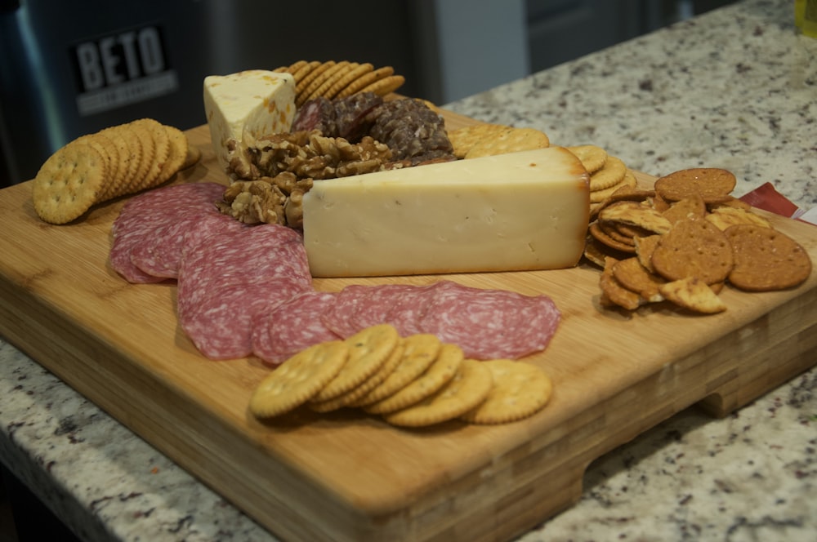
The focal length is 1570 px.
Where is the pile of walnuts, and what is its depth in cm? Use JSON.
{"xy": [290, 171], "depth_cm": 84.3}
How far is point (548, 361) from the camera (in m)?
0.69
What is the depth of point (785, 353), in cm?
73.5
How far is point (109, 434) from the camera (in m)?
0.74
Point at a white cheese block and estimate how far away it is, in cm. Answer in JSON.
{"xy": [450, 218], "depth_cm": 77.6}
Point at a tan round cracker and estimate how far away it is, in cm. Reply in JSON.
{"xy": [448, 397], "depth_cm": 64.9}
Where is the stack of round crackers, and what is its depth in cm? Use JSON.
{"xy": [401, 380], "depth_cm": 64.3}
